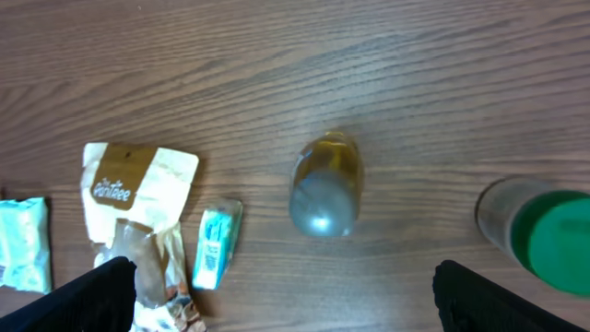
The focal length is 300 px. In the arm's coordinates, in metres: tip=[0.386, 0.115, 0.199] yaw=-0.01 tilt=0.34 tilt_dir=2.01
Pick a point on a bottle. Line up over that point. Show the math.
Bottle: pixel (326, 181)
Spot straight below the gripper: (305, 232)
Gap right in the picture ≈ 0.008 m
Gap up in the picture ≈ 0.022 m
Picture right, in the arm's axes = (cos(yaw), sin(yaw)) = (cos(-0.01), sin(-0.01)) = (1.000, -0.010)
Picture up, in the arm's axes = (-sin(yaw), cos(yaw)) = (0.010, 1.000)
Move = gap right · picture right + gap up · picture up = 0.008 · (1.000, -0.010) + 0.022 · (0.010, 1.000) = (0.008, 0.022) m
New position = tip + move = (0.386, 0.115) + (0.008, 0.022) = (0.394, 0.137) m
Distance to move = √(0.008² + 0.022²) = 0.023 m
Lined up before the move (within 0.02 m)? 0.023 ≥ 0.02, so no
